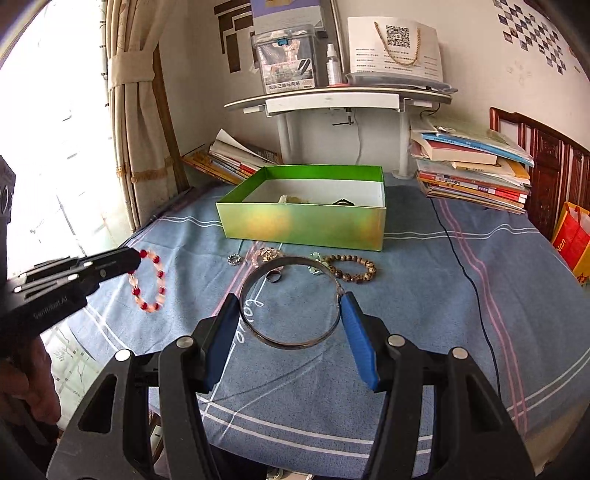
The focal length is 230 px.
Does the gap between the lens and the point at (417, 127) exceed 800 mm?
no
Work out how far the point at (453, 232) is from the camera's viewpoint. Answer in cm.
33.1
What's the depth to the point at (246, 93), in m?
0.617
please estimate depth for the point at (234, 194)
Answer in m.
0.420
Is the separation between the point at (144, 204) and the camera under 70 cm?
yes
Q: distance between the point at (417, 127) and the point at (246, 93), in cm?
52.9
